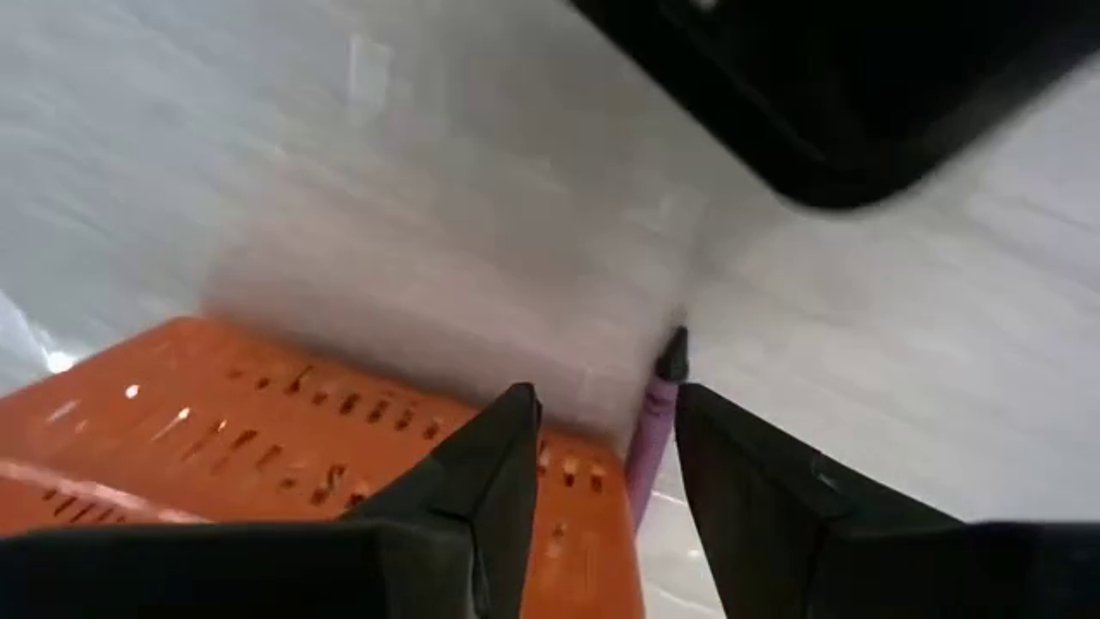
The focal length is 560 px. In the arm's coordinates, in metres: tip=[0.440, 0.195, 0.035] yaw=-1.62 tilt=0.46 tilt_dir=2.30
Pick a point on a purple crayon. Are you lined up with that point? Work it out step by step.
Purple crayon: pixel (652, 422)
Going straight down, the gripper lands at: (635, 333)
Gap right in the picture ≈ 0.007 m
Gap up in the picture ≈ -0.021 m
Picture right, in the arm's axes = (cos(yaw), sin(yaw)) = (cos(-1.62), sin(-1.62)) = (-0.049, -0.999)
Picture up, in the arm's axes = (-sin(yaw), cos(yaw)) = (0.999, -0.049)
Move = gap right * picture right + gap up * picture up = 0.007 * (-0.049, -0.999) + (-0.021) * (0.999, -0.049) = (-0.021, -0.006) m
Target = tip + move = (0.440, 0.195) + (-0.021, -0.006) = (0.419, 0.189) m
Length of the move = sqrt((-0.021)^2 + (-0.006)^2) = 0.022 m
Lined up (within 0.02 m)? 0.022 >= 0.02, so no
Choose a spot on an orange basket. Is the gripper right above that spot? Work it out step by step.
Orange basket: pixel (258, 429)
Going straight down, the gripper lands at: (635, 333)
Gap right in the picture ≈ -0.080 m
Gap up in the picture ≈ -0.020 m
Picture right, in the arm's axes = (cos(yaw), sin(yaw)) = (cos(-1.62), sin(-1.62)) = (-0.049, -0.999)
Picture up, in the arm's axes = (-sin(yaw), cos(yaw)) = (0.999, -0.049)
Move = gap right * picture right + gap up * picture up = -0.080 * (-0.049, -0.999) + (-0.020) * (0.999, -0.049) = (-0.016, 0.081) m
Target = tip + move = (0.440, 0.195) + (-0.016, 0.081) = (0.424, 0.276) m
Length of the move = sqrt((-0.016)^2 + 0.081^2) = 0.083 m
Lined up (within 0.02 m)? 0.083 >= 0.02, so no
